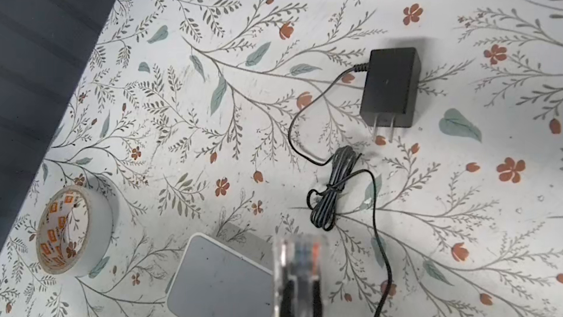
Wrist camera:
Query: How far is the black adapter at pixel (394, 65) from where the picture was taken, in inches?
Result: Its depth is about 11.4 in.
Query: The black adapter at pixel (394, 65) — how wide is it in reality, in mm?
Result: About 37 mm across.
